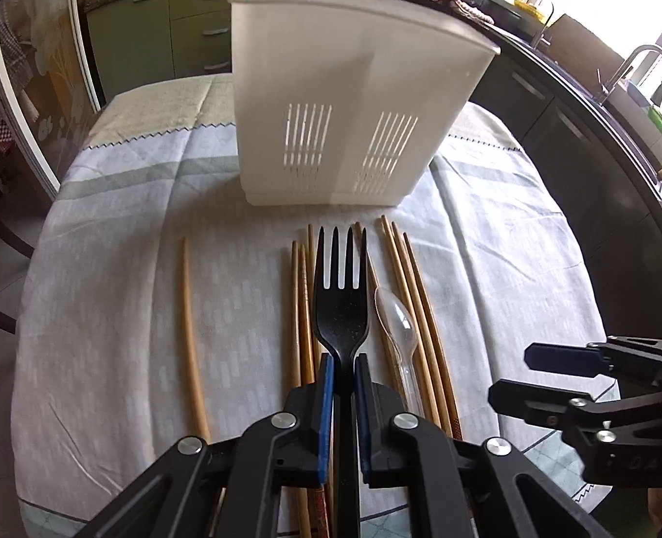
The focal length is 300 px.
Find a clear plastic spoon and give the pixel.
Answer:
(396, 324)

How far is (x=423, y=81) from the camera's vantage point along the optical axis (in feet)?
0.447

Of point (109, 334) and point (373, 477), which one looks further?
point (109, 334)

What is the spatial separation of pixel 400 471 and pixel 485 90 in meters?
1.060

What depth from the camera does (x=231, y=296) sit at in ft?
0.628

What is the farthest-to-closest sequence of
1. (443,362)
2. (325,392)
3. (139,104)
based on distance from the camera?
1. (139,104)
2. (443,362)
3. (325,392)

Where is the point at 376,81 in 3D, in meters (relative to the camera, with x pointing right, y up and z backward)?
(0.023, 0.101, -0.136)

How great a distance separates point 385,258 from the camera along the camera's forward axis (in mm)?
225

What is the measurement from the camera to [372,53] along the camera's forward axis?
0.120 m

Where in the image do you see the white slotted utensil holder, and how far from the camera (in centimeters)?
(345, 108), 15.2 centimeters

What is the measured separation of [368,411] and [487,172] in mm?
326

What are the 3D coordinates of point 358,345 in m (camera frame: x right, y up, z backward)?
(0.012, -0.032, -0.125)

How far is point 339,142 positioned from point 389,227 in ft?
0.280

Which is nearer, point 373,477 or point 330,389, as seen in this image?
point 373,477

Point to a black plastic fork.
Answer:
(342, 293)

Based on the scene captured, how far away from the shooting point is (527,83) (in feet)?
1.981

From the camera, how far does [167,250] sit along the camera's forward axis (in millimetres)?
198

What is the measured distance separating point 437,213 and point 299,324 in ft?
0.523

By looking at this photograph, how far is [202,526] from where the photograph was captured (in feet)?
0.153

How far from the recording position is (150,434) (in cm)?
13.9
